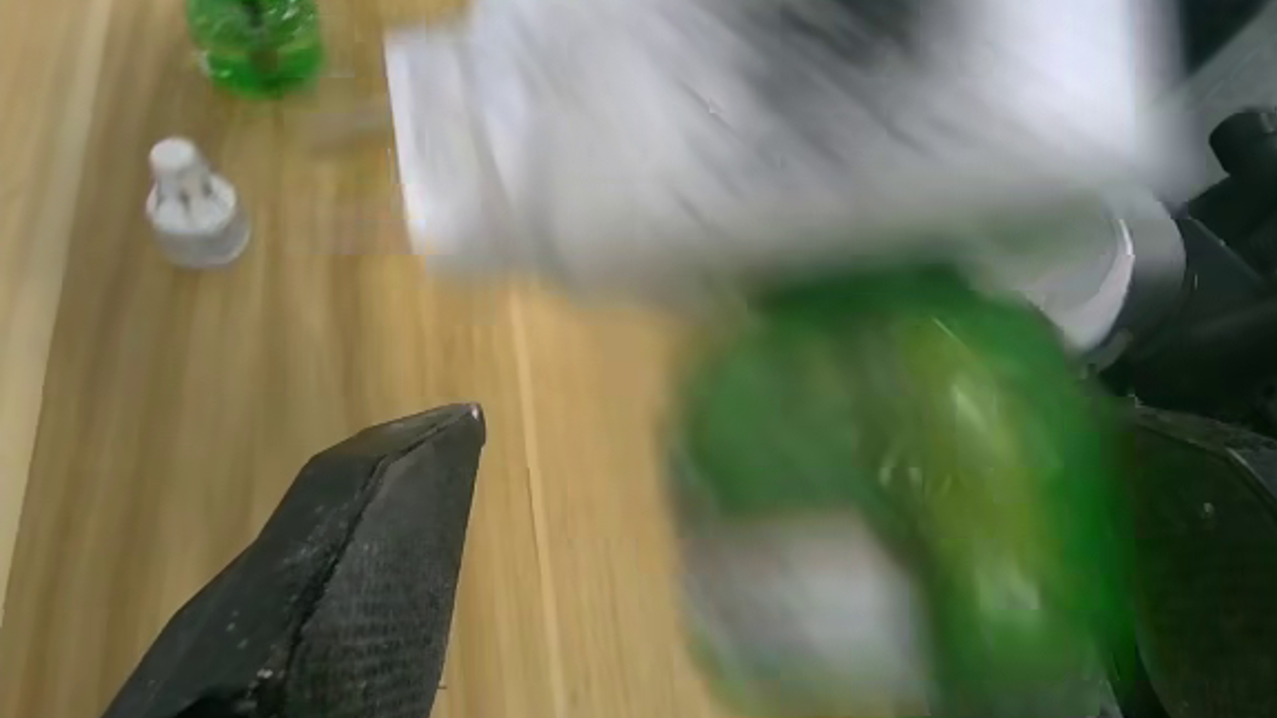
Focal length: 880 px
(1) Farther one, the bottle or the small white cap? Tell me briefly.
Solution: The small white cap, I'd say.
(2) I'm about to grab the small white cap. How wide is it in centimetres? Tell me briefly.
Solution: I'd put it at 2.7 centimetres.
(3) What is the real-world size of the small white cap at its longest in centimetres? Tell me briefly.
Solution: Looks like 4.6 centimetres.
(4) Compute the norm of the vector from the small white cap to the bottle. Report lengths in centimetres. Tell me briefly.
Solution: About 27.1 centimetres.
